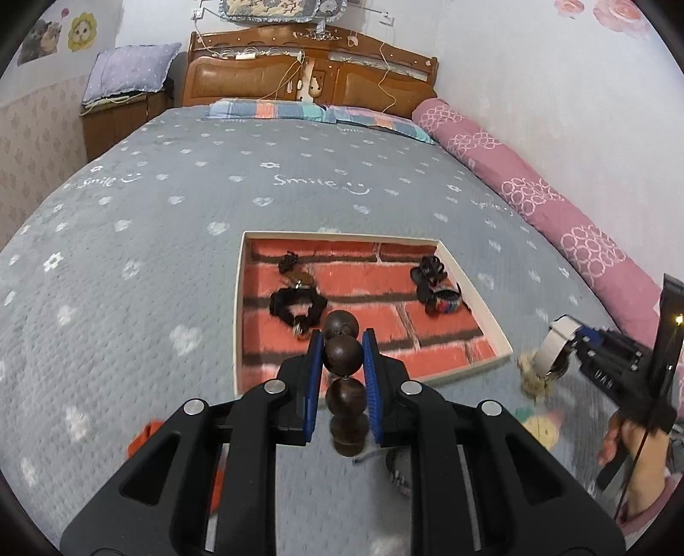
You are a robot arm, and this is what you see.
[request] Could you estimate how far the point at (x=336, y=498) is from the camera? (Unit: m) Tell me briefly.
[reply] I'd estimate 0.166 m.
[request] From the camera, how far is the point at (x=326, y=177)? (Unit: m) Tell me briefly.
[reply] It's about 0.647 m away.
[request] Could you estimate how far the black scrunchie @ (x=297, y=306) is from the camera? (Unit: m) Tell me briefly.
[reply] Approximately 0.317 m.
[request] Measure how far the point at (x=136, y=362) and the tray @ (x=487, y=317) are from each other. (Unit: m) Tell me briefly.
[reply] About 0.450 m, straight-line.
[request] Checking: how far is the point at (x=193, y=69) from the black scrunchie @ (x=297, y=306)? (Unit: m) Tell me briefly.
[reply] About 1.854 m.
[request] Is it the tray @ (x=487, y=317) or the point at (x=136, y=362) that's farther from the camera? Tell me briefly.
[reply] That's the tray @ (x=487, y=317).
[request] Distance from the point at (x=326, y=177) to the point at (x=318, y=127)? (Unit: m) Tell me briefly.
[reply] About 0.649 m apart.
